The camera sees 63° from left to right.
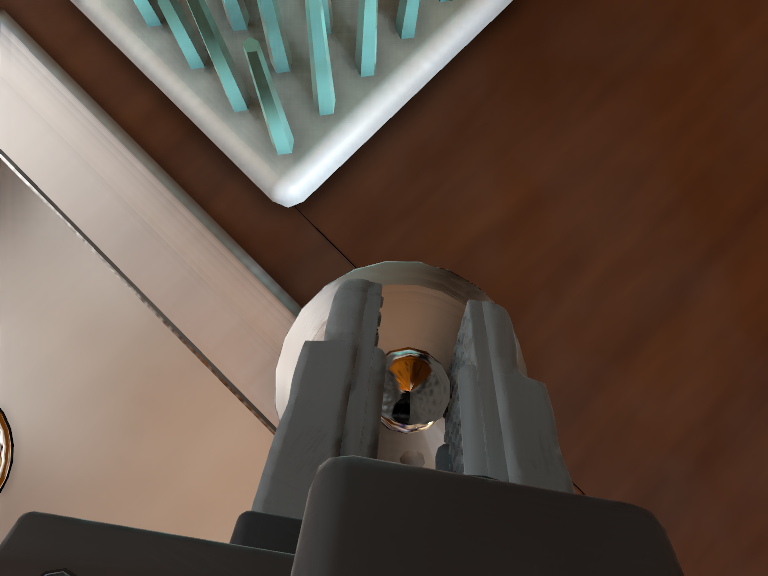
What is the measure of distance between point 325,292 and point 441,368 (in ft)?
0.13

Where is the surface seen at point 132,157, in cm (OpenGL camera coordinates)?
(-9.4, 4.9, -23.3)

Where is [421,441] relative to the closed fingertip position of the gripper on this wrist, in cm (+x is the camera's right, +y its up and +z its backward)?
(0.2, -2.7, -0.4)

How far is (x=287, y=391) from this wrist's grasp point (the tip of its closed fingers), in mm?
36

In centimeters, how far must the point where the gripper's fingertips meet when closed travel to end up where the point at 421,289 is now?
1.5

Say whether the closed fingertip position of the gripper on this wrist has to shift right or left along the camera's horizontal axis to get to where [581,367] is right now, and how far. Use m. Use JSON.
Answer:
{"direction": "right", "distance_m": 0.067}

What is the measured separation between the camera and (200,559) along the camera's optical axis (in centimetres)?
6.8

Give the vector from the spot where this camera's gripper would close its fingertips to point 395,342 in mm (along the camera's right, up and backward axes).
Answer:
(-5, -2, -6)

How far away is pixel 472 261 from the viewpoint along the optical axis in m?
0.24

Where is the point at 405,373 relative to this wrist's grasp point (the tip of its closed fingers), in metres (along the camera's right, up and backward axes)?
(-0.003, -0.007, 0.013)

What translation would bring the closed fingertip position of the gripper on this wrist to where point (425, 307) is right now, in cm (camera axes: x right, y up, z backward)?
(0.3, 0.7, -0.8)

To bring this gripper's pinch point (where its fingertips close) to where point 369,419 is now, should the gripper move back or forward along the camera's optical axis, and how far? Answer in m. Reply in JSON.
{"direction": "back", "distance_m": 0.050}

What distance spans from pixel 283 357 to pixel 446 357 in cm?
4.3

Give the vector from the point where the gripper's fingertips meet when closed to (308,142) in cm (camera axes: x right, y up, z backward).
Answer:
(-3.4, 6.2, -5.8)

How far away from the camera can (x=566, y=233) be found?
0.796 ft

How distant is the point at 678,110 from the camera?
250 mm

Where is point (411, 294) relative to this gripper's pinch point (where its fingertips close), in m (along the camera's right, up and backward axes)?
(0.000, 0.011, -0.009)

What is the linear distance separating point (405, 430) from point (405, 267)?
0.04m

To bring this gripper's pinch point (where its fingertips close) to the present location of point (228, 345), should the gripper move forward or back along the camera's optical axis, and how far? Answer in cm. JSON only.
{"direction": "forward", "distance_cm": 7.2}

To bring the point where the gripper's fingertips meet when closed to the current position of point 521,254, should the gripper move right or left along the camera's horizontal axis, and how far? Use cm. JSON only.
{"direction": "right", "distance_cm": 4.5}
